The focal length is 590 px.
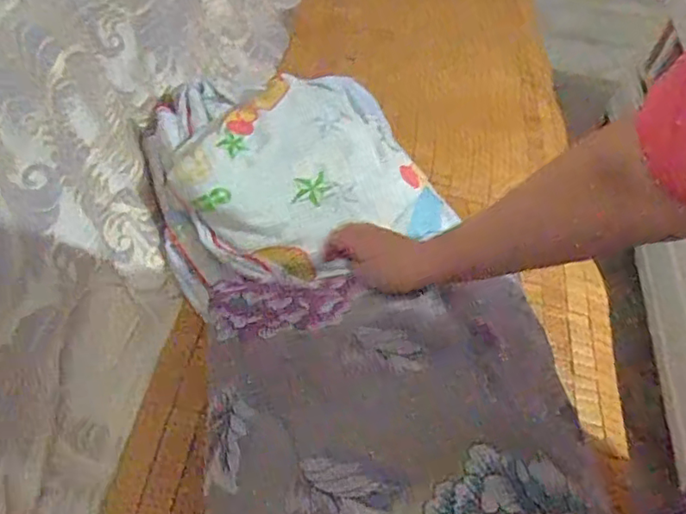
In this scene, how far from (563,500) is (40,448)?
1.510 feet

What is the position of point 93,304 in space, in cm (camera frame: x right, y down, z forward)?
(-28.1, 5.4, 65.5)

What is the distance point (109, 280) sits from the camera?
0.688 metres

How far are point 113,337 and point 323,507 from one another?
339 mm

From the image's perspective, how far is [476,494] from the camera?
1.452 ft

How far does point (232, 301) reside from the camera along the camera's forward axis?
61.3cm

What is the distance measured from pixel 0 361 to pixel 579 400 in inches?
25.30

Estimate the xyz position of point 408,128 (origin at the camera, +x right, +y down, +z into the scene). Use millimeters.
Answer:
(138, -273, 1257)

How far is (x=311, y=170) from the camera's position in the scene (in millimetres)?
742

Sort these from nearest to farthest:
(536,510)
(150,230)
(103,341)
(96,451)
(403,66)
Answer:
(536,510) < (96,451) < (103,341) < (150,230) < (403,66)

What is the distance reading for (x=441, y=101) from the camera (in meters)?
1.251

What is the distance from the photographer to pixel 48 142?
638 mm

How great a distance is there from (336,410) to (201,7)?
70.1 centimetres

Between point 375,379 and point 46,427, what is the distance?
31.8 centimetres

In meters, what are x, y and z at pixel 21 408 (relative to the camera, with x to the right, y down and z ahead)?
(-0.301, 0.141, 0.540)

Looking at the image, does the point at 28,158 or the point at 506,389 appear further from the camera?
the point at 28,158

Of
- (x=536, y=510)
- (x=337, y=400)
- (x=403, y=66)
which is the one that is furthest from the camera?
(x=403, y=66)

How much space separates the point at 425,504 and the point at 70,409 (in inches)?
14.20

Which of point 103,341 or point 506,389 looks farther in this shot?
point 103,341

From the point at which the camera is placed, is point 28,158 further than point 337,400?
Yes

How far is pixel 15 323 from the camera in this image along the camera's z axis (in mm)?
562

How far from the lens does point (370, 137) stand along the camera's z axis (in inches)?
32.02

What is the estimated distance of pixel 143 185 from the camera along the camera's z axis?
76.5cm
